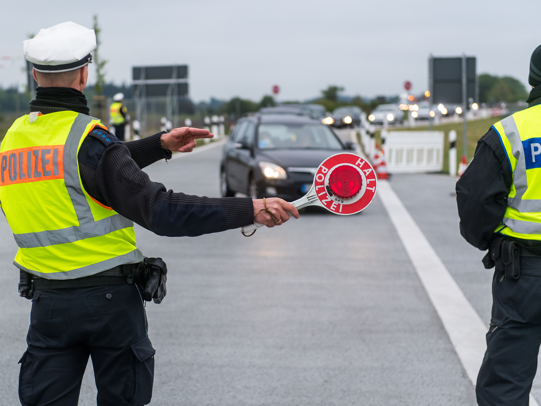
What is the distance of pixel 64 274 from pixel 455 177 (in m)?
15.4

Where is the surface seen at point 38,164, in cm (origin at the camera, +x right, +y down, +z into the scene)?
(-83, -14, 253)

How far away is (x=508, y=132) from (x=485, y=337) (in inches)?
79.5

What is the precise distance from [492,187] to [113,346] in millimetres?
1668

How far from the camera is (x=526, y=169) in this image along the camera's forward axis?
117 inches

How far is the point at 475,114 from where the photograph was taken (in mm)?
68139

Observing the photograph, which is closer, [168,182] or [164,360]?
[164,360]

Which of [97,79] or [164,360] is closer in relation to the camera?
[164,360]

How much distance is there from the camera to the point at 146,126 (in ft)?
116

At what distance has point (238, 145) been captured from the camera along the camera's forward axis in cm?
1223

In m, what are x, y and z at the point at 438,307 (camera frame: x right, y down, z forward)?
(1.42, 0.88, 5.95)

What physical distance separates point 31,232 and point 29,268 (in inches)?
6.1

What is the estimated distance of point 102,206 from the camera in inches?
101

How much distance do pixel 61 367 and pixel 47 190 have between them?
0.65 metres

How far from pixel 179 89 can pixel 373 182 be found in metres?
34.5

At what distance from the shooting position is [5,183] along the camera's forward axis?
262 cm

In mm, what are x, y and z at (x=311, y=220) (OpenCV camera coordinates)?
(639, 274, 11010)

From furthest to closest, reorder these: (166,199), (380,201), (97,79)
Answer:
1. (97,79)
2. (380,201)
3. (166,199)

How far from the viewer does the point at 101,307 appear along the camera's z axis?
101 inches

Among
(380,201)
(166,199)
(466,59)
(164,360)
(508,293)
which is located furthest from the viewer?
(466,59)

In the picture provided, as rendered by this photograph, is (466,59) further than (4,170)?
Yes

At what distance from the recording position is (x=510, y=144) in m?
2.97

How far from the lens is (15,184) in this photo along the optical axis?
102 inches
